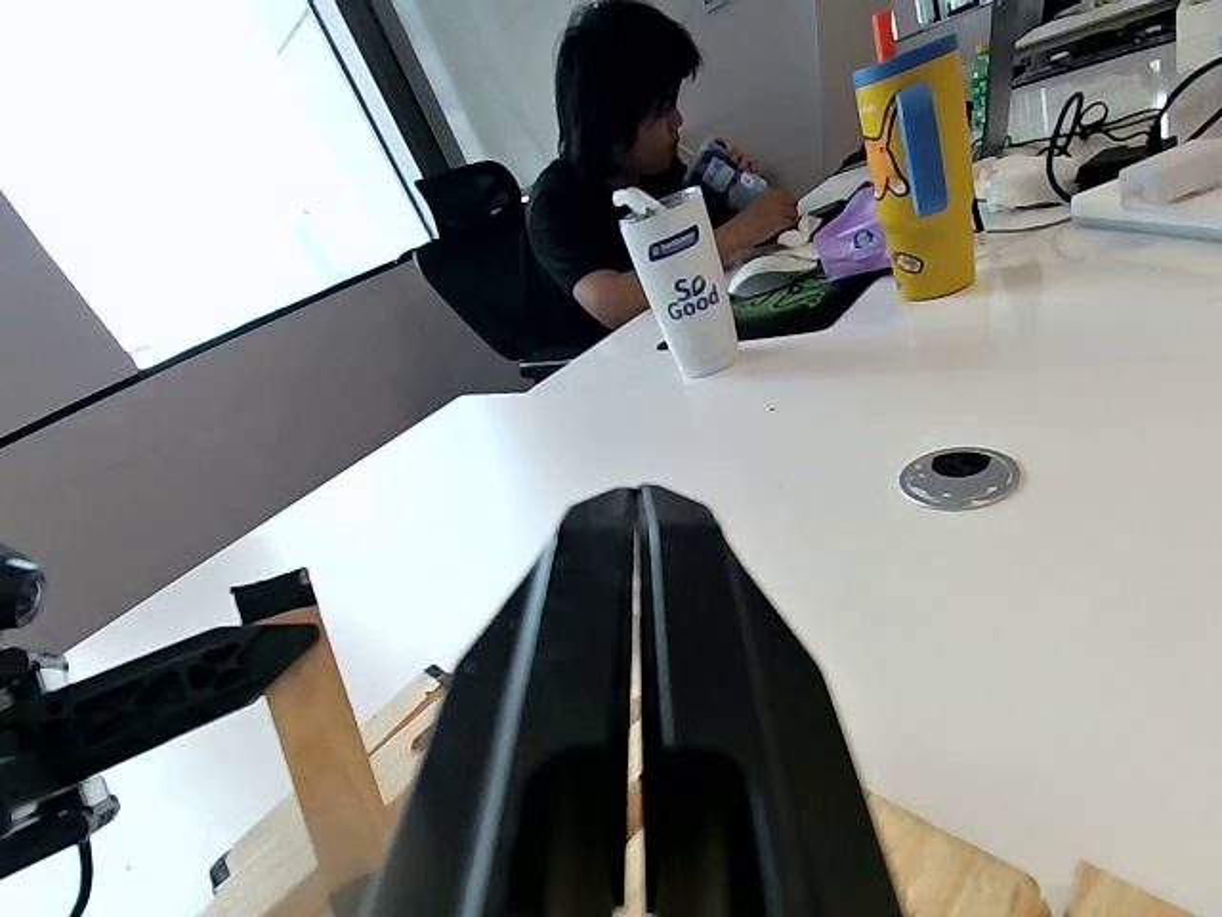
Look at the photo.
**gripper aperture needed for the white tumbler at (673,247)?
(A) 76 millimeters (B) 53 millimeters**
A

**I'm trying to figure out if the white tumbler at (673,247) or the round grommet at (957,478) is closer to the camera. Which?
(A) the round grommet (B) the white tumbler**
A

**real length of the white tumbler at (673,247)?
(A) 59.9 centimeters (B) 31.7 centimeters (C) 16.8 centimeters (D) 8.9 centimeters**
C

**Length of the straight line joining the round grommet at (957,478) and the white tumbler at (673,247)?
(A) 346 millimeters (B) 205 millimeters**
A

